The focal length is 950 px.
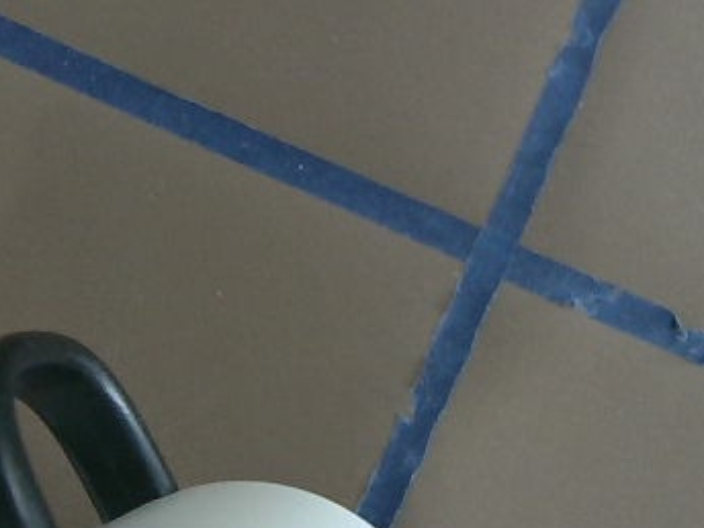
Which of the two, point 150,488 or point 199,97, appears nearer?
point 150,488

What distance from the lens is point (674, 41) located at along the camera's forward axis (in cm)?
24.1

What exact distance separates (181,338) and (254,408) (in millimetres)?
25

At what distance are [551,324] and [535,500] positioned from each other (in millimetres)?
44

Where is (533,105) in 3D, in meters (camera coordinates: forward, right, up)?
(0.241, 0.046, 0.041)

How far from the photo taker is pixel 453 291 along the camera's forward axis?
0.780 ft

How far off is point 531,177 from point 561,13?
1.72 inches

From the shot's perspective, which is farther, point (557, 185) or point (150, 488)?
point (557, 185)

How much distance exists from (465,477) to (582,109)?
98mm

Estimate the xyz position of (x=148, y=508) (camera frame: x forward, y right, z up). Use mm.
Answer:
(155, -33, -40)

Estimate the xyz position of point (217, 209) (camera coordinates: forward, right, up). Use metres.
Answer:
(0.242, -0.034, 0.014)

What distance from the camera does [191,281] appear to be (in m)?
0.241

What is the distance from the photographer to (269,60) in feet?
0.804

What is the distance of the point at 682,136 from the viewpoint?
0.784ft

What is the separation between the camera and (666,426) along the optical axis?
23.3cm

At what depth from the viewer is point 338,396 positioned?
237mm

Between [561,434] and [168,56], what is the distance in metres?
0.138

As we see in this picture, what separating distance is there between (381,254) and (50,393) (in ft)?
0.317

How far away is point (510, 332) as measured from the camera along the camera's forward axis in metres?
0.236

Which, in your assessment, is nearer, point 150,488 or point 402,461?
point 150,488

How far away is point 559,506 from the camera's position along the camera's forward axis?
0.761 feet
